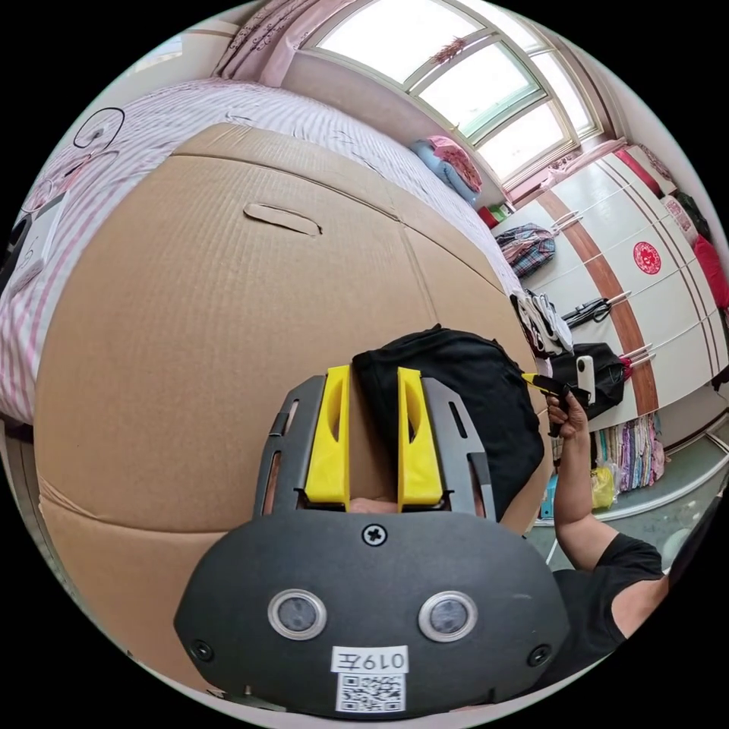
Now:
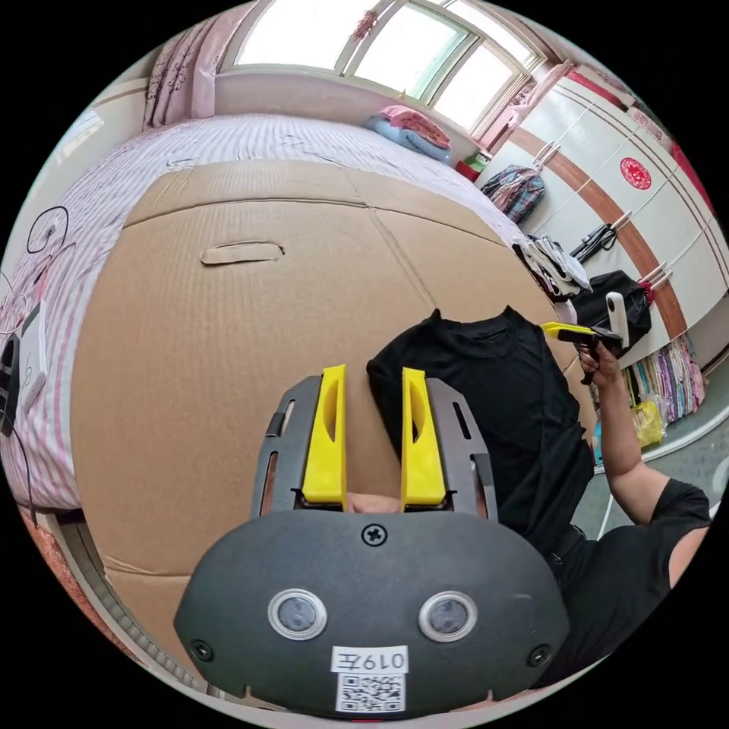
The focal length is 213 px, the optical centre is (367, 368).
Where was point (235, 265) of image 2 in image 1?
[274, 226]
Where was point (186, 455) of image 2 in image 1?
[176, 388]
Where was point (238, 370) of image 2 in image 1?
[256, 320]
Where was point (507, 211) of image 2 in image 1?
[513, 264]
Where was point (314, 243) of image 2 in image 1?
[349, 235]
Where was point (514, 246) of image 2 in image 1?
[512, 296]
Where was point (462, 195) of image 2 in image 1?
[478, 238]
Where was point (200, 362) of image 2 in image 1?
[220, 301]
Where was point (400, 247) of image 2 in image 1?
[419, 265]
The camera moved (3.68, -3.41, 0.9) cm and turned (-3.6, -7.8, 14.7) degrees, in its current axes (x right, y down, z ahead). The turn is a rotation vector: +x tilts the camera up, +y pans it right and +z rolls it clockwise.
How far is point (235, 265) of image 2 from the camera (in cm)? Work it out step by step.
Match in image 1: (274, 226)
Lens distortion: too large to triangulate
Estimated depth ≈ 23.0 cm
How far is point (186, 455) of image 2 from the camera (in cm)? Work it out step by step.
Match in image 1: (176, 388)
Lens distortion: too large to triangulate
Estimated depth ≈ 13.8 cm
